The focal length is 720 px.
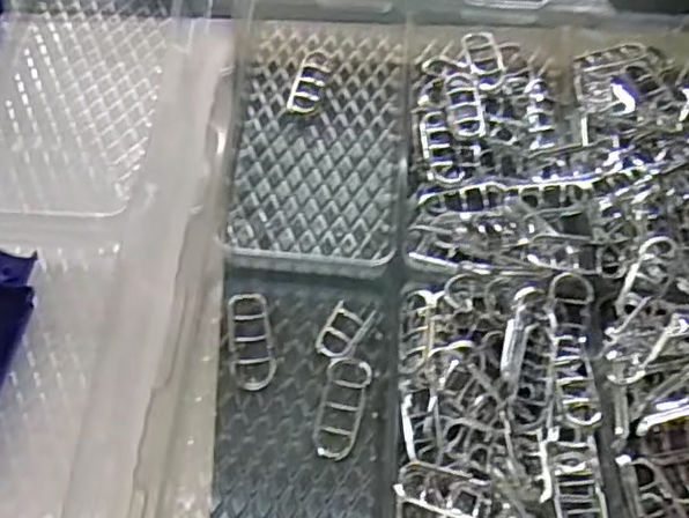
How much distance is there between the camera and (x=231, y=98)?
0.445 metres

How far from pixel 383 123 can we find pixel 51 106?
0.209m

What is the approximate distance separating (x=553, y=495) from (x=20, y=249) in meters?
0.308

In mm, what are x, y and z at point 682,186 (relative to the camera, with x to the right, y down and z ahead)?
(198, -42, 424)

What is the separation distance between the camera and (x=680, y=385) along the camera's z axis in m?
0.366

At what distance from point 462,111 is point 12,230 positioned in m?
0.277

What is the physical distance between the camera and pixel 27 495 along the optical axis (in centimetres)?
35.1

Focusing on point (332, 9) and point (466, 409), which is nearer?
point (466, 409)

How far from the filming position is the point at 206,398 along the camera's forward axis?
370mm

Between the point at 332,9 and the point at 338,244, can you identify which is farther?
the point at 332,9

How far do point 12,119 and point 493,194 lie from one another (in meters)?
0.298

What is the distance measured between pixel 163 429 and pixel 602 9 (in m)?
0.392

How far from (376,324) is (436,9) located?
0.772 ft

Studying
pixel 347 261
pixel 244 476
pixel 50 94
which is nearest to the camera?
pixel 244 476

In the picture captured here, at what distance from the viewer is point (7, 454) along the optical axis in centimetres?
35.5

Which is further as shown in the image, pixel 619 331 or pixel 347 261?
pixel 347 261

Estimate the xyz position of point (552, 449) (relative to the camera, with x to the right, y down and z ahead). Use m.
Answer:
(0.100, 0.092, 0.349)

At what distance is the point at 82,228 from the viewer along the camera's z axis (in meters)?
0.412

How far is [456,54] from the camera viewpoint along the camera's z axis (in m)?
0.489

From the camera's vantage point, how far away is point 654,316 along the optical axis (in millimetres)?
379

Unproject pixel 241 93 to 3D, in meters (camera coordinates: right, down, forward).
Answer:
(-0.067, -0.107, 0.466)

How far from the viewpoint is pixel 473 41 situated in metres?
0.492

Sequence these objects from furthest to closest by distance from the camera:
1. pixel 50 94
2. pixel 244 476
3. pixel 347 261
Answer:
1. pixel 50 94
2. pixel 347 261
3. pixel 244 476
